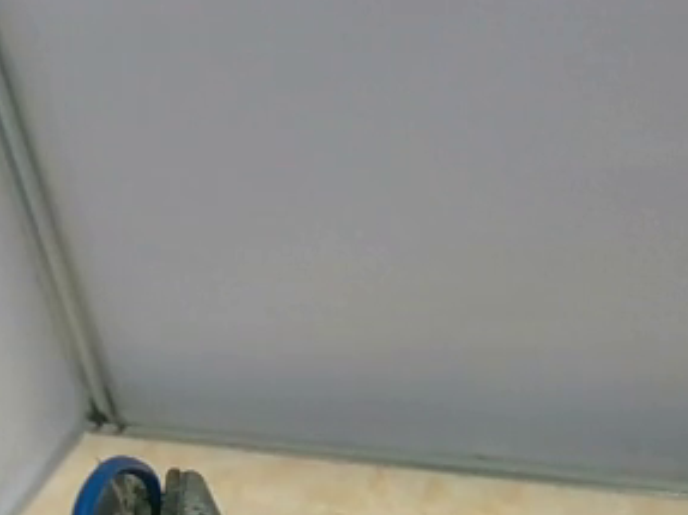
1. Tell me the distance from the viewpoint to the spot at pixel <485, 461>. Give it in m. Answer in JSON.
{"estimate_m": 0.980}
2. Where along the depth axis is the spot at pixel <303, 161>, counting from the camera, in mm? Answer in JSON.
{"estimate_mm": 935}
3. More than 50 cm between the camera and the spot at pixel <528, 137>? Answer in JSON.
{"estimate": true}
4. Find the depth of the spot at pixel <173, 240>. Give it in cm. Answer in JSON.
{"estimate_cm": 102.1}
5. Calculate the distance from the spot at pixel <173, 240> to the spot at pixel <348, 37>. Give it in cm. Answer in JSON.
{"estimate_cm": 28.1}
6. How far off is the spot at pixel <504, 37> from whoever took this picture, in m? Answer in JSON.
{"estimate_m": 0.829}
